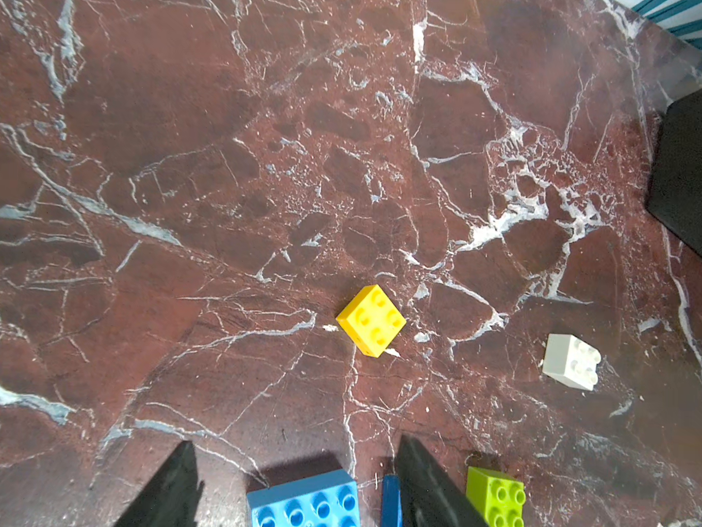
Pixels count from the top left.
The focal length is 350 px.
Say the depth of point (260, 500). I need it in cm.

19

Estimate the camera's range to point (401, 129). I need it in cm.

29

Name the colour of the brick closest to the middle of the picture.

It is yellow.

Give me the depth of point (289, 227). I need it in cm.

23

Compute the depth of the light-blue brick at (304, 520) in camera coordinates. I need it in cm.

19

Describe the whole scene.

Several toy building bricks in yellow, white, lime green and blue lie on a reddish-brown marbled surface with pale veins. Two dark gripper fingers reach in from the bottom edge, near the blue pieces. A black object sits at the right edge, and something teal and white shows in the top right corner.

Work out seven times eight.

Fifty-six.

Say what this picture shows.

It shows colourful toy bricks scattered on a dark red marbled surface, seen from above a gripper's two black fingers.

